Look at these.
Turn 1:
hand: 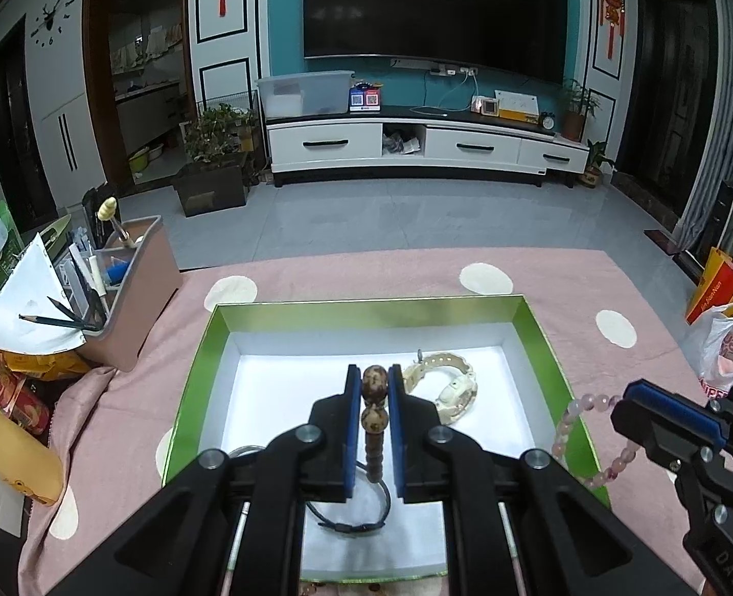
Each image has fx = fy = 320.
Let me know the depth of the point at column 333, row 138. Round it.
~1.5 m.

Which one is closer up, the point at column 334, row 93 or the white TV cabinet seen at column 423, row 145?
The point at column 334, row 93.

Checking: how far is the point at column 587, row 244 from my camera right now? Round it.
~1.3 m.

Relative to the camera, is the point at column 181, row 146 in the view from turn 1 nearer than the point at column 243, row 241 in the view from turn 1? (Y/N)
N.

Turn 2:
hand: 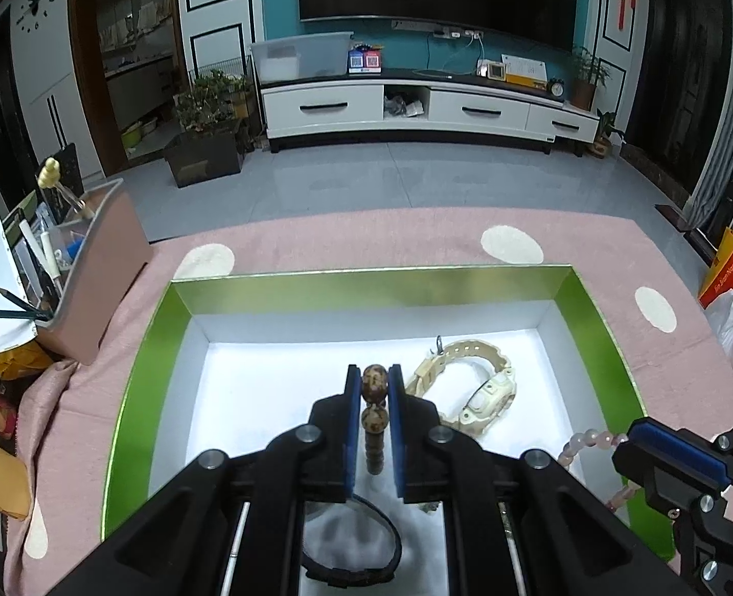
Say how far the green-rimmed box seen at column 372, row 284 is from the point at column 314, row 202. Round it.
~1.1 m.

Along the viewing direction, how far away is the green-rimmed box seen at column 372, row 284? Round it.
~0.2 m.

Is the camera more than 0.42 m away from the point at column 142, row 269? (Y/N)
N.

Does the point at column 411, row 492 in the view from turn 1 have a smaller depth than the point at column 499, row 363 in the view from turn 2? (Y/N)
Y.

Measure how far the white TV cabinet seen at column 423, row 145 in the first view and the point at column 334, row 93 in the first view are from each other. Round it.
~0.6 m.

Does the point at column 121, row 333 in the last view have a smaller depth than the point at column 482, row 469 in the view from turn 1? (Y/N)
N.

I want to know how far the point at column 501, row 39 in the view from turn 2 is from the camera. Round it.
~1.3 m.

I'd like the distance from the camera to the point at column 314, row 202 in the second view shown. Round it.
~1.2 m.

